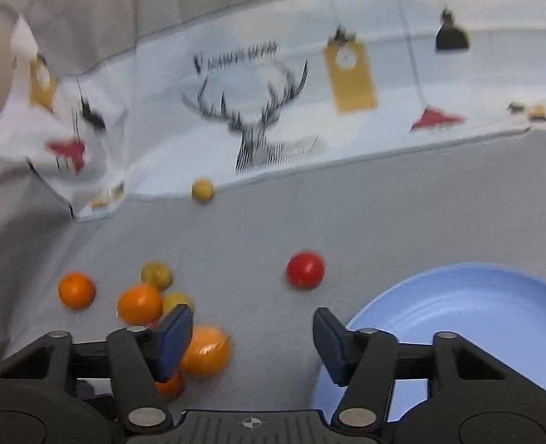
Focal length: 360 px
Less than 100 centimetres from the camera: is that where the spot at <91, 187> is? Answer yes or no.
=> yes
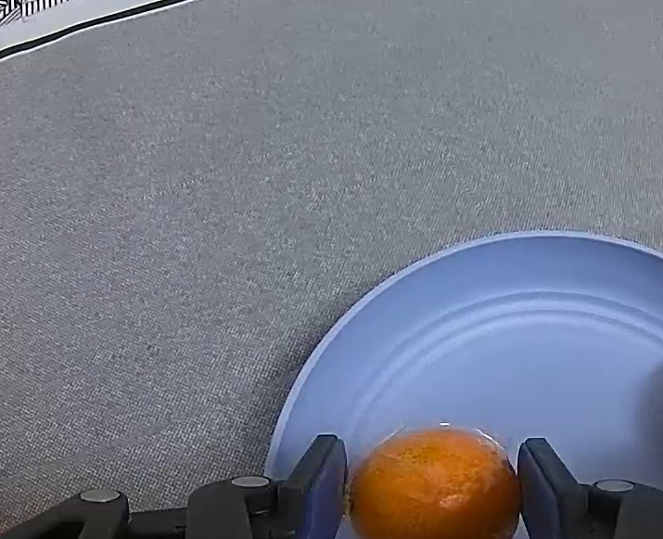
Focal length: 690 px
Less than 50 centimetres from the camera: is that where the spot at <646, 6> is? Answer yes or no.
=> yes
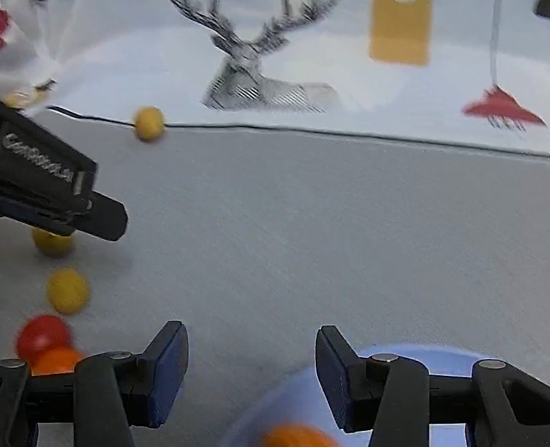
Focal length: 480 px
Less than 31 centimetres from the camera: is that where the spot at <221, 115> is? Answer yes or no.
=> no
